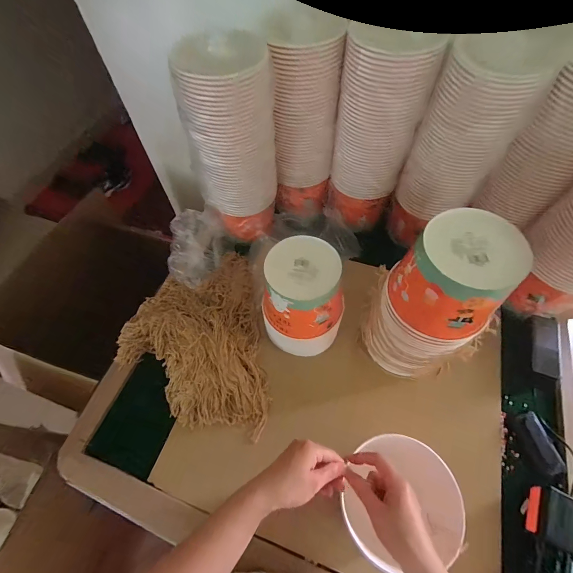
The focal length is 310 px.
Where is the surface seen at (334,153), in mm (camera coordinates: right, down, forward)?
(109, -305, 699)

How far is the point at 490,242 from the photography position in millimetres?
404

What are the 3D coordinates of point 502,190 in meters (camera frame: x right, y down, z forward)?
(0.428, -0.191, 0.607)

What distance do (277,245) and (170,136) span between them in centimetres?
99.0

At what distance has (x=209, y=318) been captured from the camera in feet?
2.143

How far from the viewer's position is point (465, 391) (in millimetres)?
618

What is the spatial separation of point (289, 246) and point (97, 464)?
1.801 ft

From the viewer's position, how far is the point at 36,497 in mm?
582

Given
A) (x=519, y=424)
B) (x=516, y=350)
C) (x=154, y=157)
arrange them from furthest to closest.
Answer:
(x=154, y=157), (x=516, y=350), (x=519, y=424)

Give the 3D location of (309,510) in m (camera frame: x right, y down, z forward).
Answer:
(0.040, 0.391, 0.534)

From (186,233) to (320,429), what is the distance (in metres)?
0.544

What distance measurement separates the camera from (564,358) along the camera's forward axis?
632mm

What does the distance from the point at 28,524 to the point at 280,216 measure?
0.801m

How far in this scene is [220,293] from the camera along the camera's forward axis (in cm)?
70.8

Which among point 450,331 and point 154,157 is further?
point 154,157

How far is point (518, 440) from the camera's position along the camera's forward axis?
568 millimetres

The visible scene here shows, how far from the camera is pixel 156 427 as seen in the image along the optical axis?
2.031 ft

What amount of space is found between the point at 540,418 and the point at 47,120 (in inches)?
68.53

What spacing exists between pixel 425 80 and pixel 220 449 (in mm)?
751

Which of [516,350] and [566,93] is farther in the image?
[516,350]

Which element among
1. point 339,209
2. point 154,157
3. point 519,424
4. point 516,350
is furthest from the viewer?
point 154,157

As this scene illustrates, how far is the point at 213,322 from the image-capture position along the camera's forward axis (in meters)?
0.644

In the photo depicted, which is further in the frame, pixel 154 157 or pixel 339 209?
pixel 154 157
